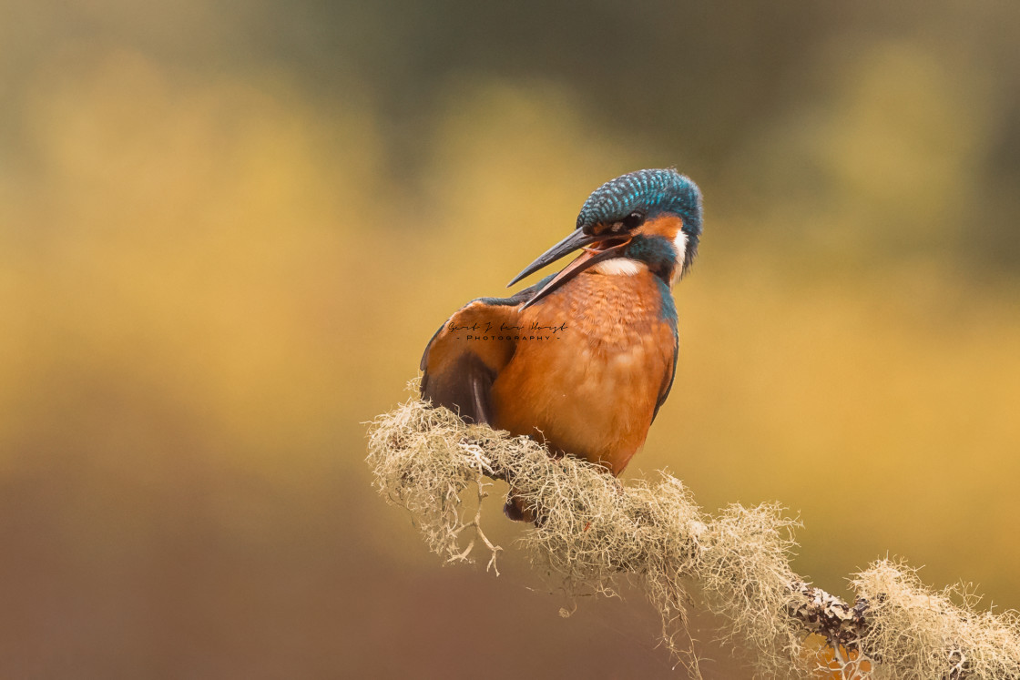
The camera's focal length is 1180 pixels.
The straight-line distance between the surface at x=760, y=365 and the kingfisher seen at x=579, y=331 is 14.8 centimeters.
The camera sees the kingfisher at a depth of 36.1 centimeters.
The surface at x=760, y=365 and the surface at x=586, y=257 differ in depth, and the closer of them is the surface at x=586, y=257.
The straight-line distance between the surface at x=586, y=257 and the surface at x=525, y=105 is 12.4 centimeters.
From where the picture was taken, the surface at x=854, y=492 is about 48.0 centimeters away.
